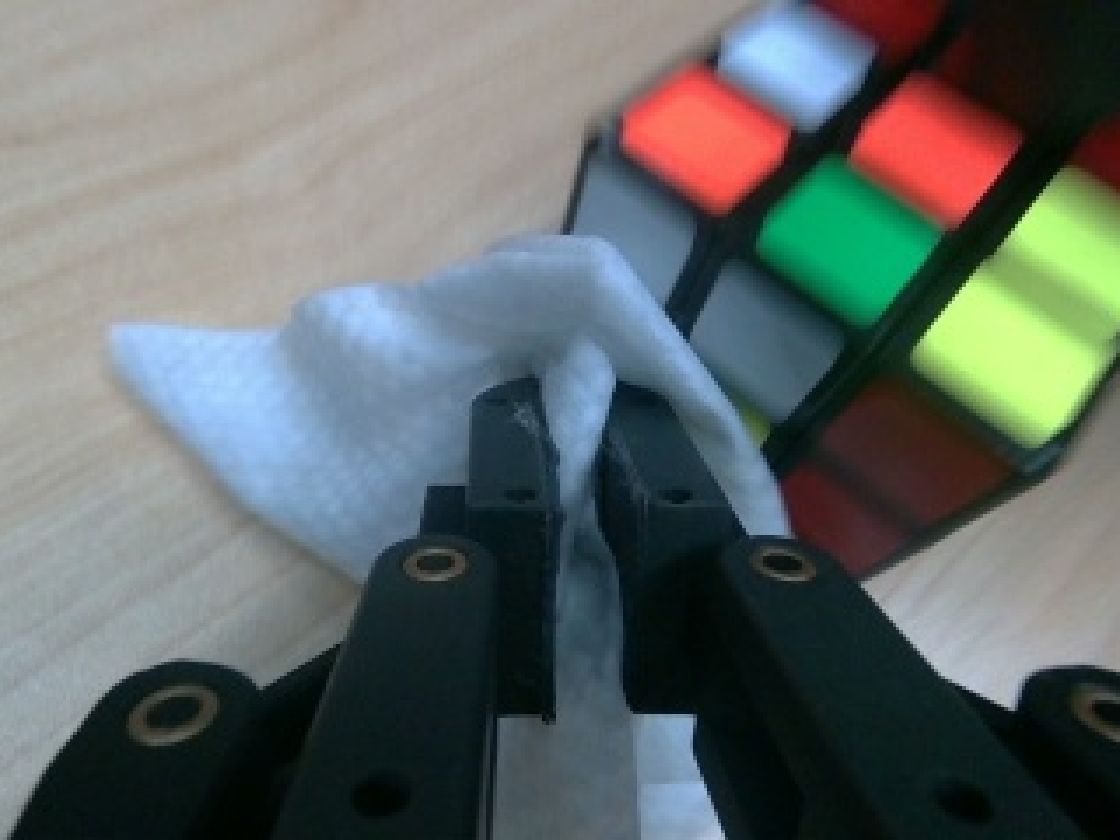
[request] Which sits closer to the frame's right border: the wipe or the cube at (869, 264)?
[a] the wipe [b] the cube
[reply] [b]
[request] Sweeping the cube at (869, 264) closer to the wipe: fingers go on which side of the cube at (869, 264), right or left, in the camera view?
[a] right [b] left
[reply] [a]
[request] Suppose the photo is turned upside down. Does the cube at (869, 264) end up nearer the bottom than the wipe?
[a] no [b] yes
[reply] [b]
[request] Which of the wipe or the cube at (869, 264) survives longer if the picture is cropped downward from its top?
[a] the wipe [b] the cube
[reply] [a]
